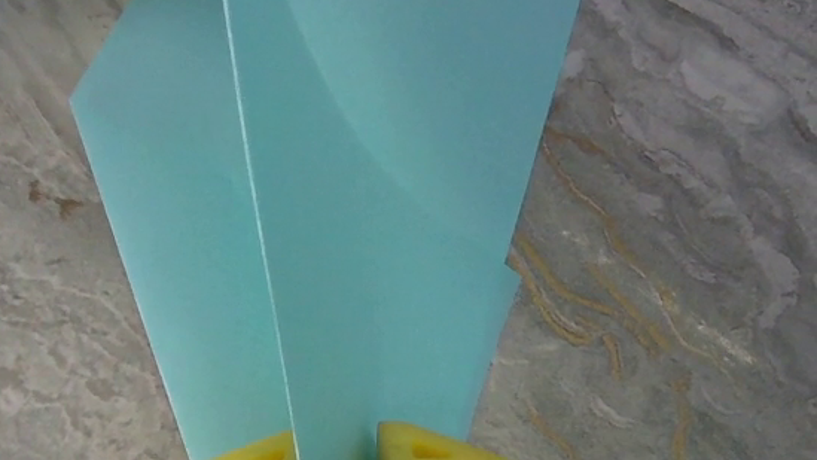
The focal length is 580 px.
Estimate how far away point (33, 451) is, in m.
0.104
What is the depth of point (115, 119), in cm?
12.3
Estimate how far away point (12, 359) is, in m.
0.109
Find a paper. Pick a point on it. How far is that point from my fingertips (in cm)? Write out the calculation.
Where the fingertips would meet: at (349, 454), depth: about 9.3 cm
Paper: at (395, 24), depth: about 12.8 cm
Ahead = object depth - fingertip depth = 12.8 - 9.3 = 3.5 cm
Right of the fingertips: about 1.0 cm
Down from the fingertips: about -8.2 cm
Total distance = sqrt(ahead^2 + right^2 + down^2) = sqrt(3.5^2 + 1.0^2 + (-8.2)^2) = 9.0 cm
